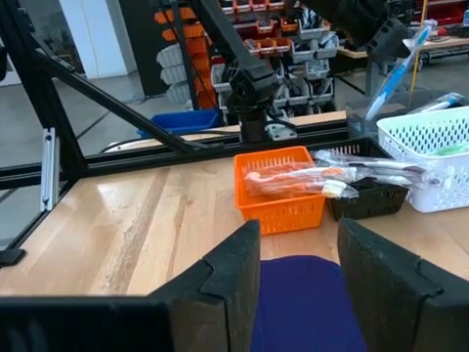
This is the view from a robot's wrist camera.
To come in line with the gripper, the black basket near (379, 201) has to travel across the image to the left.
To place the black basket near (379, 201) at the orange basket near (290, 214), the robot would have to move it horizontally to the left in the image.
